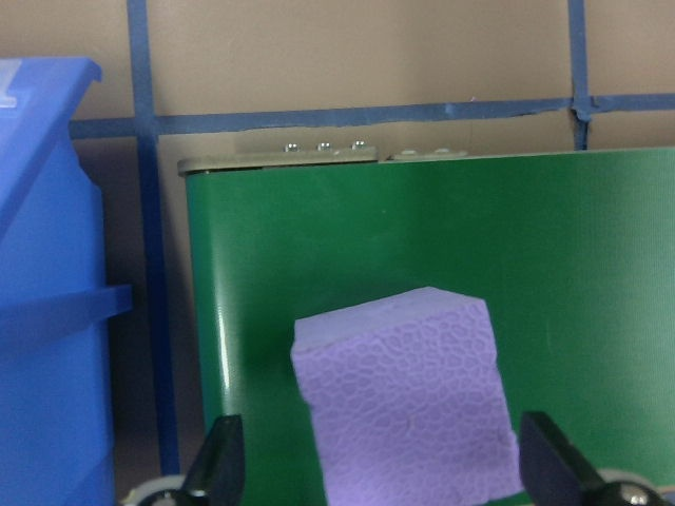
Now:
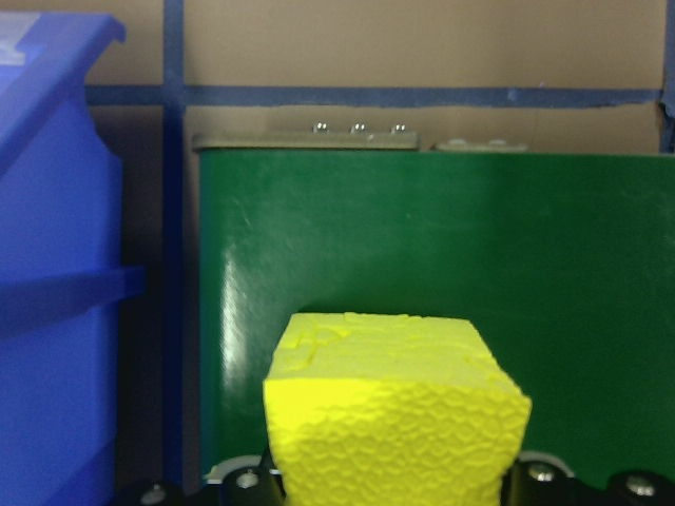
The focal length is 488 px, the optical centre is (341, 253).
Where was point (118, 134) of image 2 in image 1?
[95, 165]
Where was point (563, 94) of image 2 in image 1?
[492, 106]
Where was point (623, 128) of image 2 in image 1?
[544, 132]
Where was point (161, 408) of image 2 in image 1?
[155, 419]
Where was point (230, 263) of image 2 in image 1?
[221, 272]
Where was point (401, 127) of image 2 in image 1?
[360, 142]
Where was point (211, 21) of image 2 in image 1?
[176, 57]
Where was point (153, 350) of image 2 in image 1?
[143, 365]
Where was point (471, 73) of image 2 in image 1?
[413, 92]
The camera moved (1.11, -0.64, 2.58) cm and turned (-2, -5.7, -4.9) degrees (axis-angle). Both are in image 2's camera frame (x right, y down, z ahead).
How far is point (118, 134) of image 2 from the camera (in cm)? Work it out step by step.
In image 1: (95, 165)
Lens distortion: small
Corrected for the turn = (95, 165) rotated by (2, 5.7, 4.9) degrees = (160, 133)
Parallax in x = 160 - 118 = 42 px
Pixels from centre = 160 - 341 = -181 px
Depth = (focal length * move right - pixels from centre * move ahead) / parallax = (488 * 1.11 - (-181) * 2.58) / 42 = (541.68 - (-466.98)) / 42 = 1008.66 / 42 = 24.0 cm
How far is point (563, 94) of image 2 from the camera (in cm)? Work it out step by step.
In image 1: (492, 106)
Lens distortion: small
Corrected for the turn = (492, 106) rotated by (2, 5.7, 4.9) degrees = (563, 97)
Parallax in y = 97 - 94 = 3 px, too small to triangulate
Depth by eye ~ 23.4 cm
